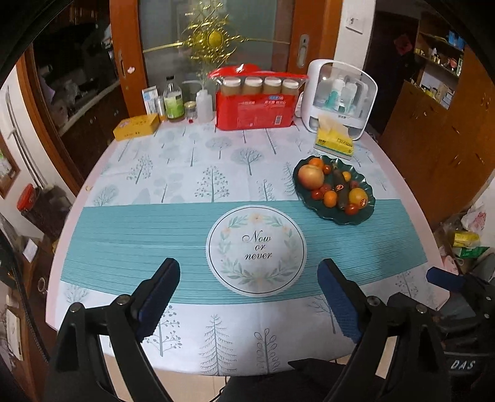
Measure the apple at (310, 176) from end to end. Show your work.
True span ~ 5.9 cm
Edges: (307, 189), (313, 165)
Span in pixels = sqrt((313 - 307)**2 + (189 - 165)**2) = 25 px
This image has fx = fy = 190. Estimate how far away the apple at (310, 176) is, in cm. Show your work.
Distance = focal length * true span / span in pixels = 190 * 5.9 / 25 = 44.8 cm
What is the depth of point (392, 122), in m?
1.570
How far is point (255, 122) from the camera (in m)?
0.618
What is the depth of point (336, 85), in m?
0.554
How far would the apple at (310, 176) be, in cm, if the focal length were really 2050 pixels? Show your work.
Distance = focal length * true span / span in pixels = 2050 * 5.9 / 25 = 483.8 cm
